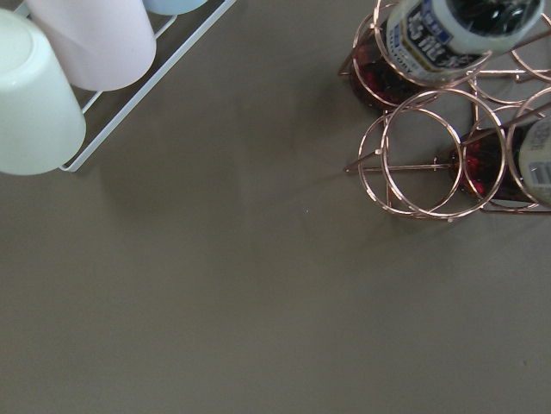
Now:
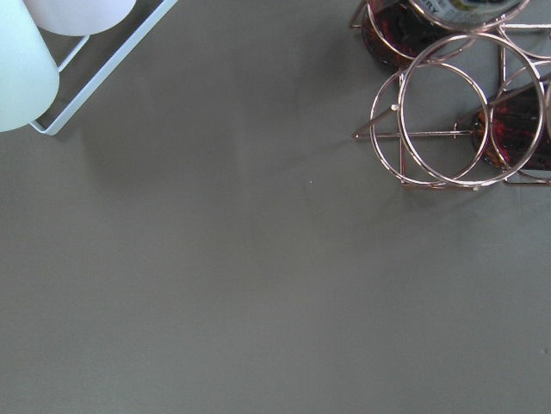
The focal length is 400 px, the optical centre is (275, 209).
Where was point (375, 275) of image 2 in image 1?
[367, 295]
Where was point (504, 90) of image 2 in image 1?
[476, 130]
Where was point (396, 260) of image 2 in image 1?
[385, 282]
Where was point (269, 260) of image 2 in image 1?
[270, 283]
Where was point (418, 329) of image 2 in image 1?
[407, 345]
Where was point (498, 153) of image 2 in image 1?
[472, 185]
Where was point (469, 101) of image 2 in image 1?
[446, 139]
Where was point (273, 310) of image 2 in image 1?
[274, 330]
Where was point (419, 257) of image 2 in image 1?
[406, 278]
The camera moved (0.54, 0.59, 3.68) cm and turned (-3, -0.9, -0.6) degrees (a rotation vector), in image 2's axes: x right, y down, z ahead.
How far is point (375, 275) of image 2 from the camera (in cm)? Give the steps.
Same point in image 1: (367, 295)
Lens distortion: small
Corrected for the turn = (367, 295) rotated by (3, 0.9, 0.6) degrees = (372, 275)
Disparity in x = 372 − 375 = -3 px, too small to triangulate
Depth by eye ≈ 35.4 cm
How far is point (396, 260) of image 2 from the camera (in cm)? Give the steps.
Same point in image 1: (385, 282)
Lens distortion: small
Corrected for the turn = (385, 282) rotated by (3, 0.9, 0.6) degrees = (390, 262)
Disparity in x = 390 − 396 = -6 px, too small to triangulate
Depth by eye ≈ 35.4 cm
